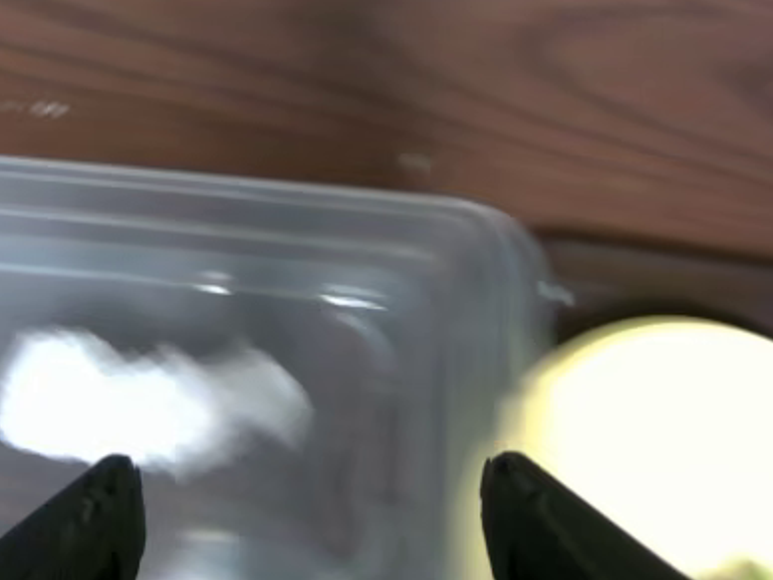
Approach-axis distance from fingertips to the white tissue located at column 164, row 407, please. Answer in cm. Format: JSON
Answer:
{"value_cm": 12.0}
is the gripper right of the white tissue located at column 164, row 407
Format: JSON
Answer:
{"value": true}
